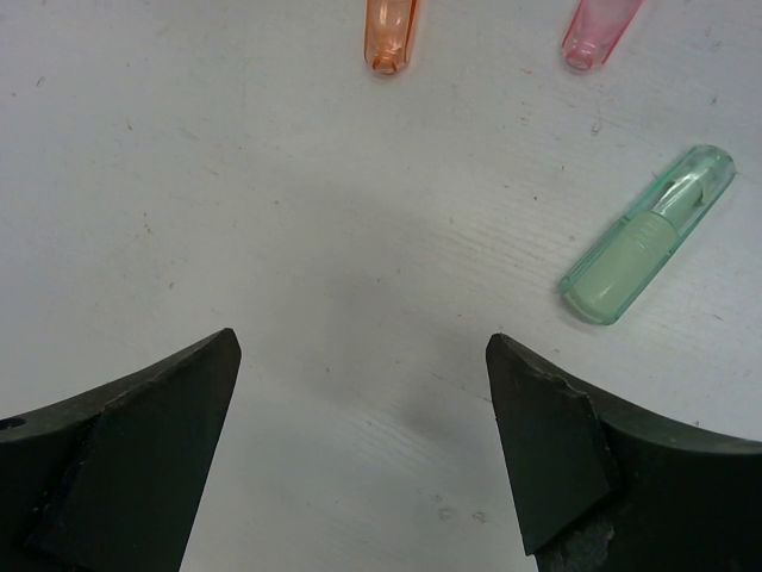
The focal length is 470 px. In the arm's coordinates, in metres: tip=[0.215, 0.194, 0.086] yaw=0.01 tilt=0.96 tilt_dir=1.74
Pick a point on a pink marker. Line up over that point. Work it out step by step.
Pink marker: at (599, 24)
Going straight down, the gripper lands at: (401, 337)
Offset right in the image ≈ 0.086 m
Offset up in the image ≈ 0.134 m
Image right, in the arm's axes = (cos(yaw), sin(yaw)) = (cos(0.01), sin(0.01)) = (1.000, 0.010)
Image up, in the arm's axes = (-sin(yaw), cos(yaw)) = (-0.010, 1.000)
Move = offset right · image right + offset up · image up = 0.086 · (1.000, 0.010) + 0.134 · (-0.010, 1.000) = (0.085, 0.135) m
New position = tip + move = (0.215, 0.194) + (0.085, 0.135) = (0.300, 0.329) m
Distance to move = √(0.085² + 0.135²) = 0.160 m
Already lined up (within 0.02 m)? 0.160 ≥ 0.02, so no
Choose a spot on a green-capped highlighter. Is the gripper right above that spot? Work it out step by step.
Green-capped highlighter: at (604, 283)
Going straight down, the gripper lands at: (401, 337)
Offset right in the image ≈ 0.086 m
Offset up in the image ≈ 0.024 m
Image right, in the arm's axes = (cos(yaw), sin(yaw)) = (cos(0.01), sin(0.01)) = (1.000, 0.010)
Image up, in the arm's axes = (-sin(yaw), cos(yaw)) = (-0.010, 1.000)
Move = offset right · image right + offset up · image up = 0.086 · (1.000, 0.010) + 0.024 · (-0.010, 1.000) = (0.086, 0.025) m
New position = tip + move = (0.215, 0.194) + (0.086, 0.025) = (0.301, 0.219) m
Distance to move = √(0.086² + 0.025²) = 0.090 m
Lined up (within 0.02 m)? 0.090 ≥ 0.02, so no
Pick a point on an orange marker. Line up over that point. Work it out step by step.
Orange marker: at (389, 18)
Going straight down, the gripper lands at: (401, 337)
Offset right in the image ≈ -0.004 m
Offset up in the image ≈ 0.146 m
Image right, in the arm's axes = (cos(yaw), sin(yaw)) = (cos(0.01), sin(0.01)) = (1.000, 0.010)
Image up, in the arm's axes = (-sin(yaw), cos(yaw)) = (-0.010, 1.000)
Move = offset right · image right + offset up · image up = -0.004 · (1.000, 0.010) + 0.146 · (-0.010, 1.000) = (-0.005, 0.146) m
New position = tip + move = (0.215, 0.194) + (-0.005, 0.146) = (0.210, 0.340) m
Distance to move = √((-0.005)² + 0.146²) = 0.146 m
Already lined up (within 0.02 m)? 0.146 ≥ 0.02, so no
